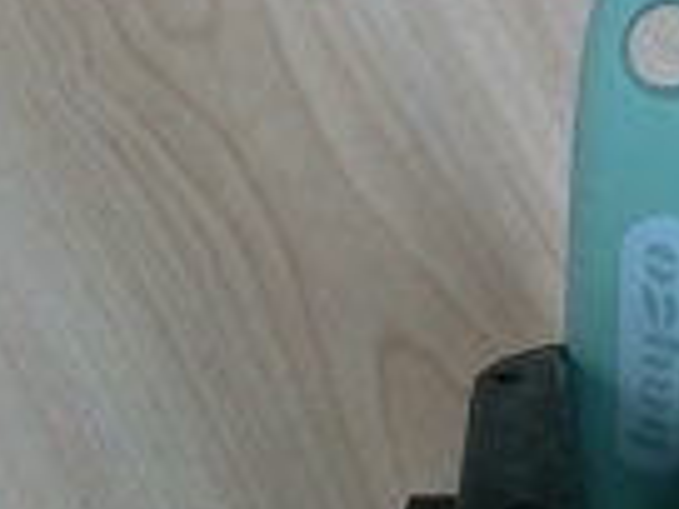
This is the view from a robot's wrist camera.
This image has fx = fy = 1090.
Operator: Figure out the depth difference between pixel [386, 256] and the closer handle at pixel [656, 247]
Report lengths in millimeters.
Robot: The gap is 78 millimetres.
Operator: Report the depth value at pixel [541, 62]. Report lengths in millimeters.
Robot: Somewhere near 165 millimetres.
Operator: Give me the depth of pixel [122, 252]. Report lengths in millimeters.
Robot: I'd say 172 millimetres.
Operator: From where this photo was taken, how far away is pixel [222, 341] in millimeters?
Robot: Around 169 millimetres.
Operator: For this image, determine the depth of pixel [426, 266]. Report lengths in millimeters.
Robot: Somewhere near 165 millimetres.
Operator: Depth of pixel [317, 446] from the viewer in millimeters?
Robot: It's roughly 165 millimetres from the lens.
